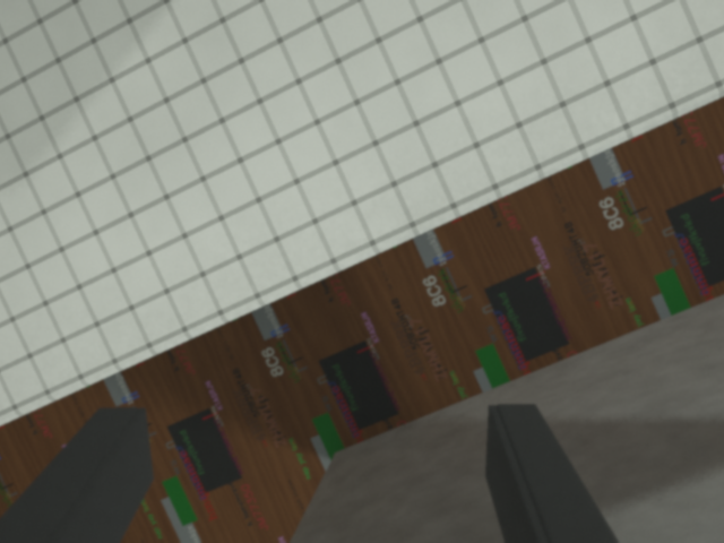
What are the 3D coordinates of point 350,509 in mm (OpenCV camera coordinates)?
(-16, 333, 945)

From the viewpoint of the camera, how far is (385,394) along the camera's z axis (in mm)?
1236

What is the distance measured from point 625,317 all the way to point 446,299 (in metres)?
0.31

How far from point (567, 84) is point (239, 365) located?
1.08 meters

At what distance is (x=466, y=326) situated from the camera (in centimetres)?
120.2

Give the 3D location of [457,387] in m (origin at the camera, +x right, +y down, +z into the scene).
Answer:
(0.173, 0.209, 1.215)

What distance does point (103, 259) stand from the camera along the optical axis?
307 mm

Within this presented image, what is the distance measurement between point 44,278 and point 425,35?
20.2 centimetres

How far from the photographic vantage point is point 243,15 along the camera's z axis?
28.6 centimetres

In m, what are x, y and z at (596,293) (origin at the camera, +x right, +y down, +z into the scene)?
(0.407, 0.038, 1.163)

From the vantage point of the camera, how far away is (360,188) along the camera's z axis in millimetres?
286

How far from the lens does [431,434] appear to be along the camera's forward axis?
1105 millimetres

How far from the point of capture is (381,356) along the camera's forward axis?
123.0 centimetres

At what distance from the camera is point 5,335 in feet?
1.04

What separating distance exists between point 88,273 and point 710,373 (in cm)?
78.4

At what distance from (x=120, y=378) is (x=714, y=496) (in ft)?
3.48

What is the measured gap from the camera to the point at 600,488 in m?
0.69
